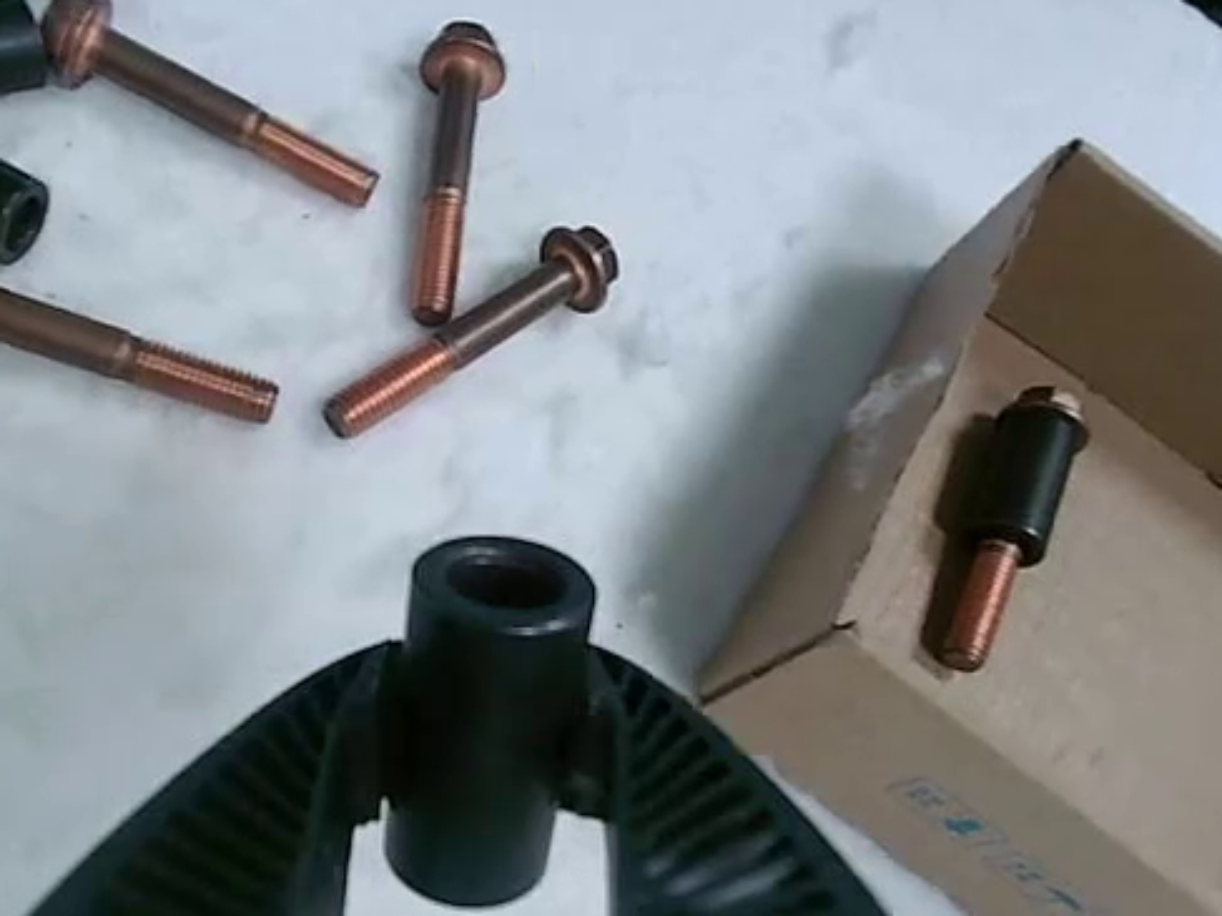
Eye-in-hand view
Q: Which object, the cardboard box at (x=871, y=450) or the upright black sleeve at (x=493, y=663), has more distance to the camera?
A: The cardboard box.
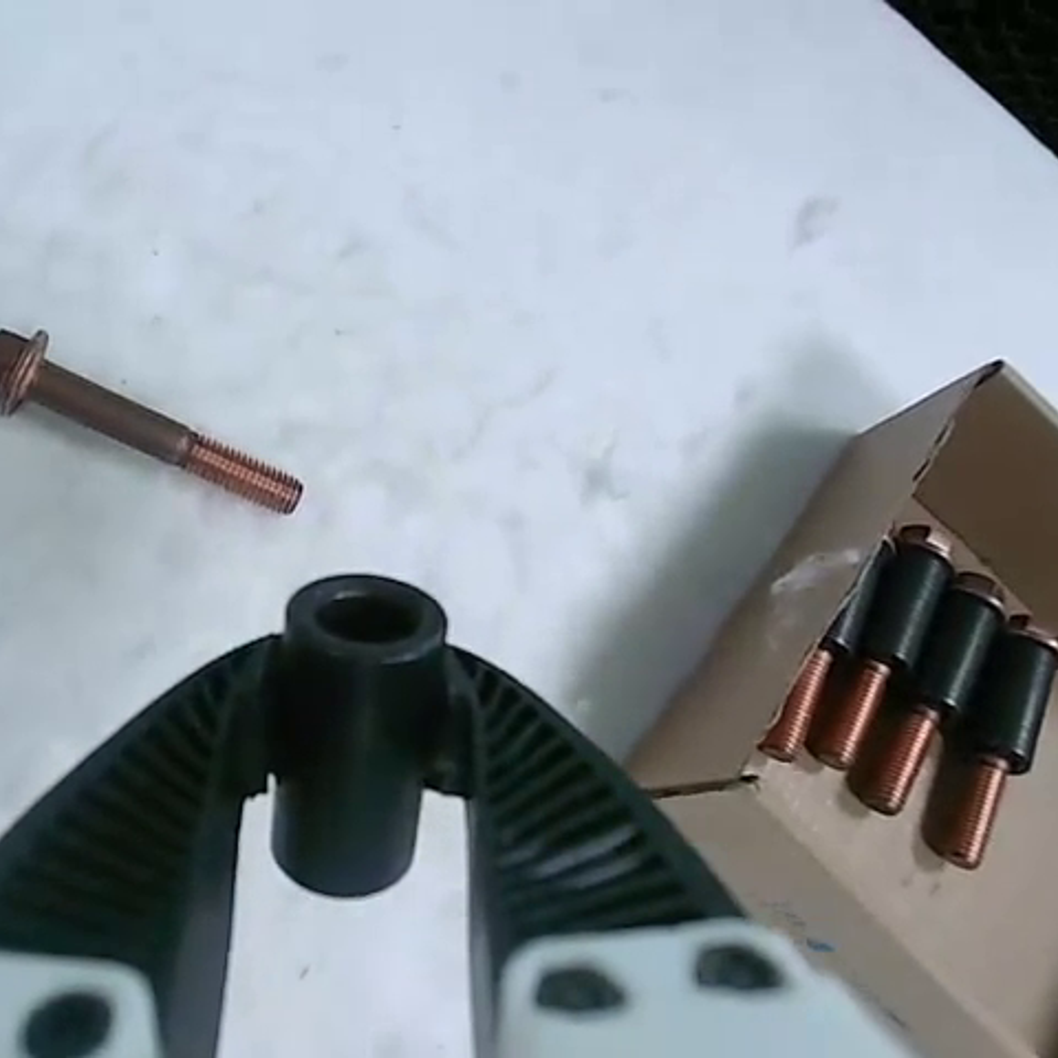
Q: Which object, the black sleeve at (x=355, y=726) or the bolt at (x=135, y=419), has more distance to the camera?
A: The bolt.
